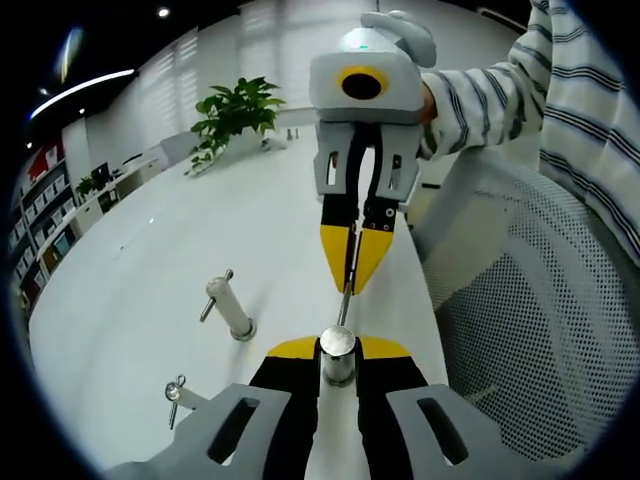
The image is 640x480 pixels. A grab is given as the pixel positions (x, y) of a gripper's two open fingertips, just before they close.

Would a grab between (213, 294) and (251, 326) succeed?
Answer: Yes

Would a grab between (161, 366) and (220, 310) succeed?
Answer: No

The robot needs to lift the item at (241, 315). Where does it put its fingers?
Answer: [[206, 353], [249, 278]]

